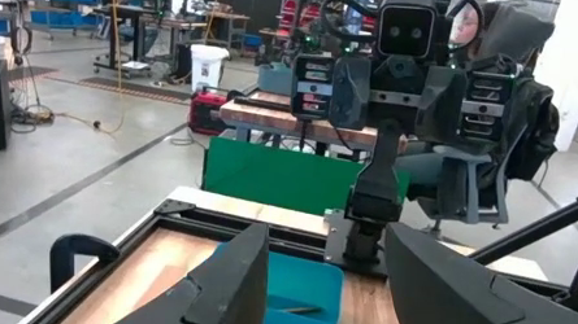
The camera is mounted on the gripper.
- How far is the spot at <29, 205> beyond the spot at <78, 300> as seen from the camera? Answer in cm. No need to be exact. Tell me briefly.
- 199 cm behind.
- The spot at <74, 248> or the spot at <198, 289>: which one is farther away from the camera? Answer in a sentence.
- The spot at <74, 248>, it's more distant.
- Estimate the true distance between the spot at <78, 300> and the spot at <74, 248>. Answer in cm. No need to be exact. Tell me briefly.
- 9 cm
- Quick one: depth of the spot at <396, 244>? Answer in cm. No need to be exact. Answer in a sentence.
- It's about 10 cm away.
